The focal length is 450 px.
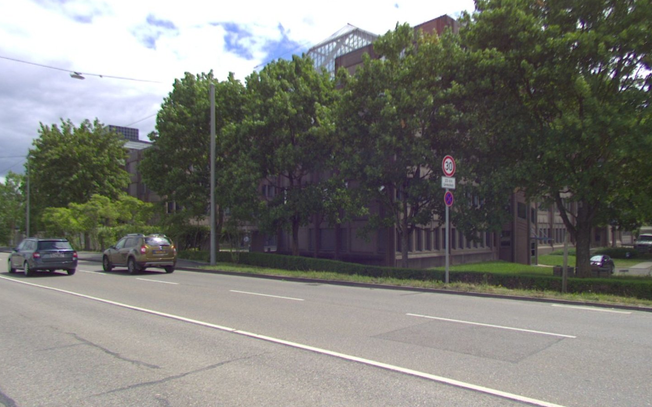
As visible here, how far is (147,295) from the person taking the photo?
38.9ft

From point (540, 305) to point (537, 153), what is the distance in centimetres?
1019

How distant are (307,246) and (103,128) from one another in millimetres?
31867

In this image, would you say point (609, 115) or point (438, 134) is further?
point (438, 134)

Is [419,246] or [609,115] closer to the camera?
[609,115]

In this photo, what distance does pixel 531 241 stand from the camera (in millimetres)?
41169

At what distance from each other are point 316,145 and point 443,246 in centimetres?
1456

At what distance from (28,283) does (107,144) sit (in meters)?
42.1

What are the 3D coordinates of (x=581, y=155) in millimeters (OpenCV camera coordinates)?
(10155, -1881, 17668)

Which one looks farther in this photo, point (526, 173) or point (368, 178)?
point (368, 178)

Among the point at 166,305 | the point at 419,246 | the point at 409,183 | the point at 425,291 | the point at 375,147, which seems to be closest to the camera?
the point at 166,305

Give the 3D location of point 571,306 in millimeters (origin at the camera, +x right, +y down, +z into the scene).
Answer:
(5442, 2211, 9729)

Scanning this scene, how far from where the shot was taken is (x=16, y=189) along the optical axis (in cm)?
6661

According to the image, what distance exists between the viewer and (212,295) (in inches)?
473

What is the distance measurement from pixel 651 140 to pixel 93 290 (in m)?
17.5

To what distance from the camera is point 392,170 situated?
19.7 metres

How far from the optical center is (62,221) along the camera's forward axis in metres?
44.6

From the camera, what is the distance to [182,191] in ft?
91.9

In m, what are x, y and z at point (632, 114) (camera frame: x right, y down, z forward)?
(10.25, -2.89, 14.87)

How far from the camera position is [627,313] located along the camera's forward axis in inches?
341

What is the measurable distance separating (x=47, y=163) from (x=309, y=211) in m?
39.5

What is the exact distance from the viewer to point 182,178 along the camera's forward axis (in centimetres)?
2921

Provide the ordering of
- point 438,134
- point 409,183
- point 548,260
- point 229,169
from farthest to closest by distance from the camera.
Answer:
point 548,260 → point 229,169 → point 409,183 → point 438,134
